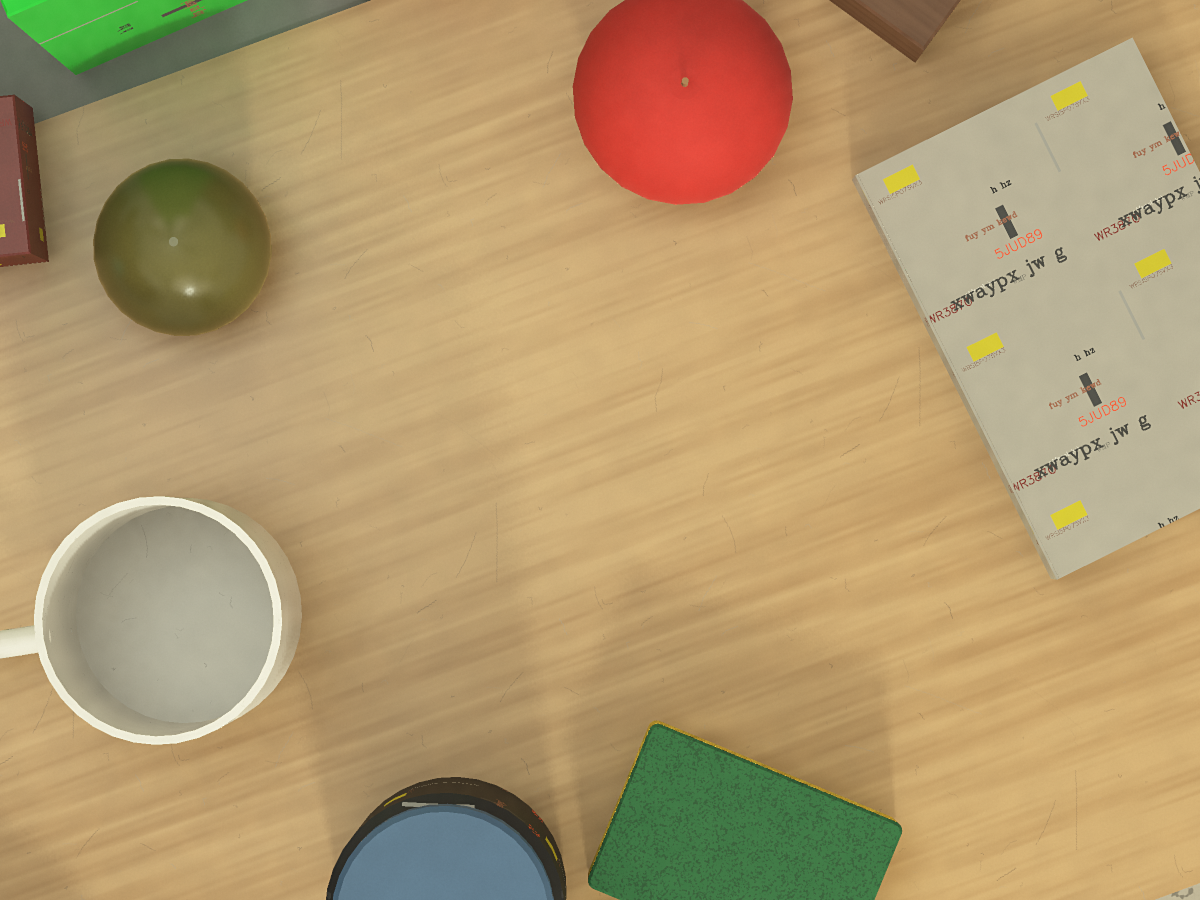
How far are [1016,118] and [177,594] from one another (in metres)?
0.367

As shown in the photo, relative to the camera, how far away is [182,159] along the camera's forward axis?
157.1 cm

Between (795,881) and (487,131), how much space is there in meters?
0.309

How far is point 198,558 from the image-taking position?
1.604m

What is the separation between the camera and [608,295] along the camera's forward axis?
1610 millimetres

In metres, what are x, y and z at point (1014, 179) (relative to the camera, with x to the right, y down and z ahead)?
(0.157, -0.102, 1.588)

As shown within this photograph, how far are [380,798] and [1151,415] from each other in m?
0.328

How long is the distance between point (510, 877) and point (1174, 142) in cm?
38.0

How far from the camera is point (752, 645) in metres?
1.607

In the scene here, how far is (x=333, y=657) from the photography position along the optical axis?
5.273 ft

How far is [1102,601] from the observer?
160.8 centimetres

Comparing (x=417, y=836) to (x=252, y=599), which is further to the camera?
(x=252, y=599)

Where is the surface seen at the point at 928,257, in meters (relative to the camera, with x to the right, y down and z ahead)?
(0.124, -0.073, 1.588)

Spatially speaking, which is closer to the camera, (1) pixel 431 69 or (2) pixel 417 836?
(2) pixel 417 836

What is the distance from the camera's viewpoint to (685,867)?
61.92 inches

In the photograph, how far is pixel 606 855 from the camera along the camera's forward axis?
1573 millimetres
